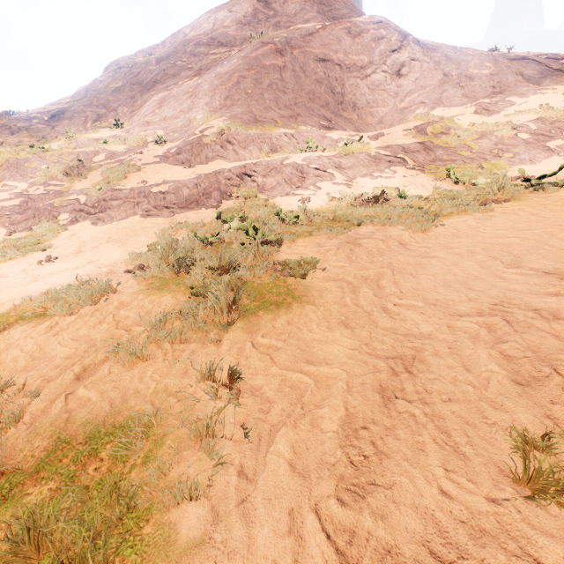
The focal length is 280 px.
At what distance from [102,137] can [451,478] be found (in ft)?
70.5

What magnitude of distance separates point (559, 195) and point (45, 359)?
31.4 feet

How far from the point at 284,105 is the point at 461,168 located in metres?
9.87

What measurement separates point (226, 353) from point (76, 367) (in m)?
1.28

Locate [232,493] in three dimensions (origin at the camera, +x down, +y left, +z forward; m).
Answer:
(0.97, 0.23, 1.29)

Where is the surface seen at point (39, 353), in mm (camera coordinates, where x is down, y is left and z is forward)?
(701, 2369, 2752)

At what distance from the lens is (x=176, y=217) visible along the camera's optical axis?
934 centimetres

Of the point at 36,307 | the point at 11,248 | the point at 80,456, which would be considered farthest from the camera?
the point at 11,248

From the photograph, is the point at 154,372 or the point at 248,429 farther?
the point at 154,372

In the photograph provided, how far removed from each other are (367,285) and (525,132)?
1394 cm

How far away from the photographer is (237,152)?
12352mm

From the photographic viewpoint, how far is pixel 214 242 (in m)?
6.27

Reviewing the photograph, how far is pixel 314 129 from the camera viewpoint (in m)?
13.9

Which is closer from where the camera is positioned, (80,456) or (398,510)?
(398,510)

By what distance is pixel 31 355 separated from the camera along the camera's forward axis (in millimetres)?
2732

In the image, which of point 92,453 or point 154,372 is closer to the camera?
point 92,453

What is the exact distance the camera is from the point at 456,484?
1.20 m

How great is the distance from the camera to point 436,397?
1.65m

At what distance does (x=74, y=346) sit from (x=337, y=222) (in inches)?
220

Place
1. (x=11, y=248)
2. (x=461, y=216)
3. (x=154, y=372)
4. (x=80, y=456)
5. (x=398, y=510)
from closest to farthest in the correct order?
1. (x=398, y=510)
2. (x=80, y=456)
3. (x=154, y=372)
4. (x=461, y=216)
5. (x=11, y=248)

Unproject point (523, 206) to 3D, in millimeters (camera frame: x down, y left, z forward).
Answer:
(-1526, -4881, 5711)

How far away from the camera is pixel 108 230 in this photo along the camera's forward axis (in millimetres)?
9055

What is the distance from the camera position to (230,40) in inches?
1038
